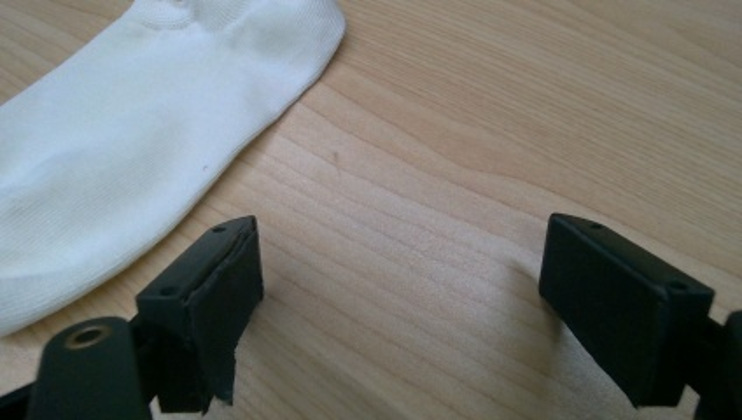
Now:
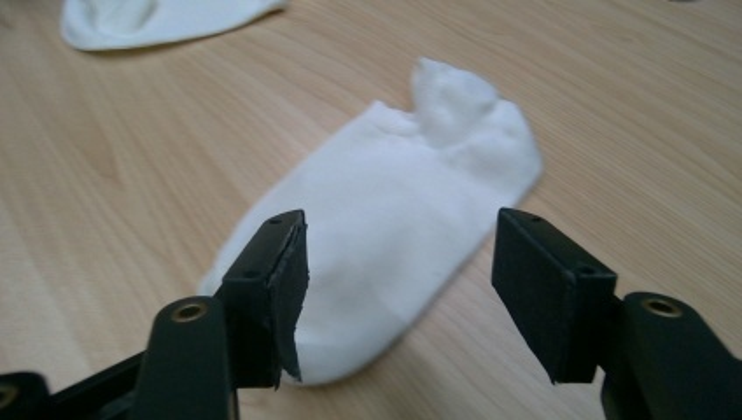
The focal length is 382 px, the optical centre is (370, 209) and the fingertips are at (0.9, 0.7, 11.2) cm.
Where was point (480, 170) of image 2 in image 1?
[266, 45]
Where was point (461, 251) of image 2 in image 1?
[241, 137]
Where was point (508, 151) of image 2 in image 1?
[295, 13]
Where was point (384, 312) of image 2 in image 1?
[130, 224]
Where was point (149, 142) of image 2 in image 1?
out of view
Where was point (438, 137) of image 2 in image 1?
[214, 18]
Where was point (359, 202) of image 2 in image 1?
[114, 109]
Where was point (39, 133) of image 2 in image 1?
out of view
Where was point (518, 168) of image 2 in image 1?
[312, 32]
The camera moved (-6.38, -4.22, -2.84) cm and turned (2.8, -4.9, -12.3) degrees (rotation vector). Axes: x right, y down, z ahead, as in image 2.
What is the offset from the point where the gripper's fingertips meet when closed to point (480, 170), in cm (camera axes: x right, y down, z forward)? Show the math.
Same point in image 1: (266, 45)
Lens distortion: small
Corrected for the turn = (266, 45) rotated by (-2.8, 4.9, 12.3) degrees = (336, 55)
Disparity in x = 336 - 480 = -144 px
Pixels from centre = 336 - 370 = -34 px
Depth = (focal length * move right - pixels from centre * move ahead) / disparity = (382 * (-6.38) - (-34) * (-2.84)) / (-144) = (-2437.16 - 96.56) / (-144) = -2533.72 / (-144) = 17.6 cm
Right of the camera = (x - centre x) * depth / focal length = (480 - 370) * 17.6 / 382 = 5.1 cm
Down from the camera = (y - centre y) * depth / focal length = (170 - 209) * 17.6 / 382 = -1.8 cm
From the fingertips = (right, down, depth) - fingertips = (5.1, -1.8, 17.6) - (0.9, 0.7, 11.2) = (4.2, -2.5, 6.4) cm
Would closing now pinch that exact spot? no
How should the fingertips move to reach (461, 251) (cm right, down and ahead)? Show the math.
Same point in image 1: (241, 137)
Lens distortion: small
Corrected for the turn = (241, 137) rotated by (-2.8, 4.9, 12.3) degrees = (293, 136)
Disparity in x = 293 - 461 = -168 px
Pixels from centre = 293 - 370 = -77 px
Depth = (focal length * move right - pixels from centre * move ahead) / disparity = (382 * (-6.38) - (-77) * (-2.84)) / (-168) = (-2437.16 - 218.68) / (-168) = -2655.84 / (-168) = 15.8 cm
Right of the camera = (x - centre x) * depth / focal length = (461 - 370) * 15.8 / 382 = 3.8 cm
Down from the camera = (y - centre y) * depth / focal length = (251 - 209) * 15.8 / 382 = 1.7 cm
From the fingertips = (right, down, depth) - fingertips = (3.8, 1.7, 15.8) - (0.9, 0.7, 11.2) = (2.9, 1.0, 4.6) cm
Would closing now pinch that exact spot? no
